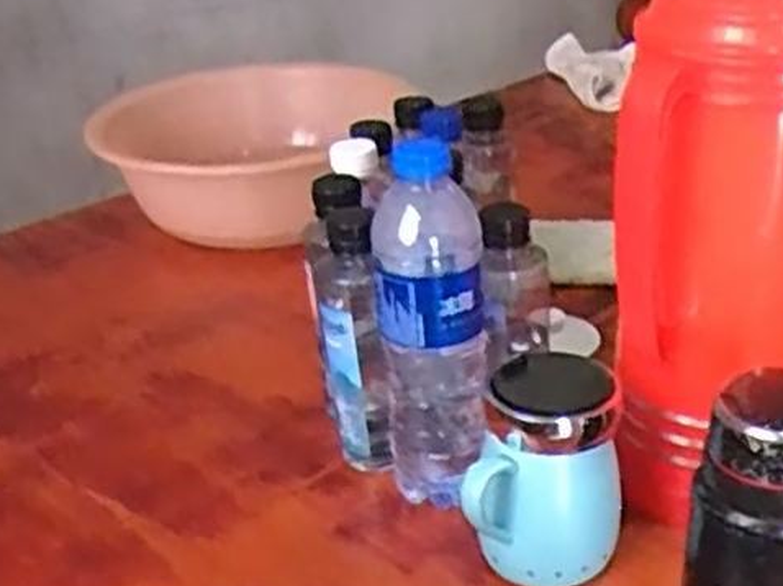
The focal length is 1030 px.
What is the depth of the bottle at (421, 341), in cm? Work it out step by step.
Endpoints: (421, 135), (439, 505)
Actual size ≈ 22.5 cm
Size in pixels = √((439 − 421)² + (505 − 135)²) = 370 px
Distance from the camera = focal length × actual size ÷ size in pixels = 1030 × 22.5 ÷ 370 = 62.6 cm
